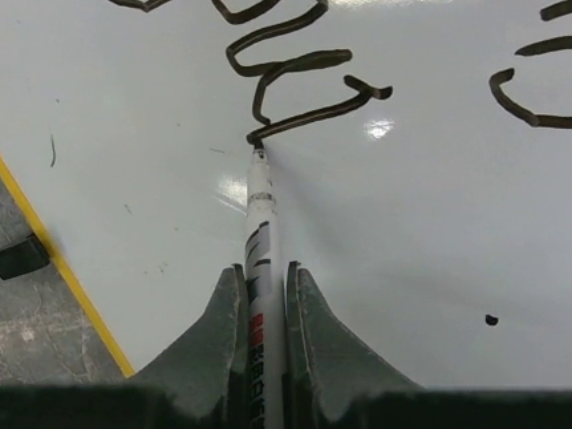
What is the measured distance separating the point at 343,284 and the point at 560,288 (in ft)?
0.220

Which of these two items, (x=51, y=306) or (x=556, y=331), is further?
(x=51, y=306)

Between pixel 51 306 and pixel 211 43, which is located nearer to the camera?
pixel 211 43

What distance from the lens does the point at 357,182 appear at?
0.594 feet

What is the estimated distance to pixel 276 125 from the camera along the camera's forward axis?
18.5 cm

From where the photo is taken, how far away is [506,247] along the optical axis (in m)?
0.171

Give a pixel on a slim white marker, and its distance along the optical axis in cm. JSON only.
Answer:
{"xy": [258, 221], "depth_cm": 15.7}

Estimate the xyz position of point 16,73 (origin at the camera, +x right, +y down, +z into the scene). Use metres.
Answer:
(-0.103, -0.054, 0.216)

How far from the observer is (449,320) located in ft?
0.610

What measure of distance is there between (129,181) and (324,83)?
0.086m

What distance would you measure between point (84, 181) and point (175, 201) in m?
0.041

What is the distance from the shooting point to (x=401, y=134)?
0.171 metres

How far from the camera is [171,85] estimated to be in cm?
19.4

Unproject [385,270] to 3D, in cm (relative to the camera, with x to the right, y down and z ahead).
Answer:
(3.2, 1.8, 18.8)

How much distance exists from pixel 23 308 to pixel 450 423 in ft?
0.874

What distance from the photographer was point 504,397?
0.034m

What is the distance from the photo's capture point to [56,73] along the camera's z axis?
0.210m

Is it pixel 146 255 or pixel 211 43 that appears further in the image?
pixel 146 255
